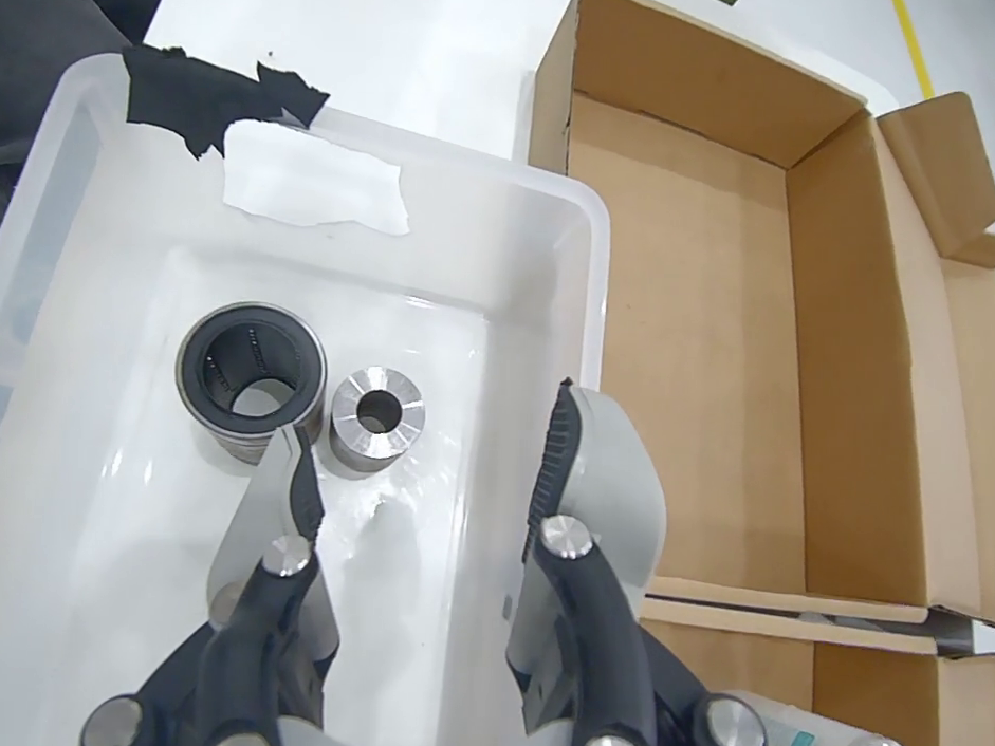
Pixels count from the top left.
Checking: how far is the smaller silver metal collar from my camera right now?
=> 22.5 cm
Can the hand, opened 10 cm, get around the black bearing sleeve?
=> yep
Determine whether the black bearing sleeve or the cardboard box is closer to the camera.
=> the black bearing sleeve
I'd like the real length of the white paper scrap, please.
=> 7.2 cm
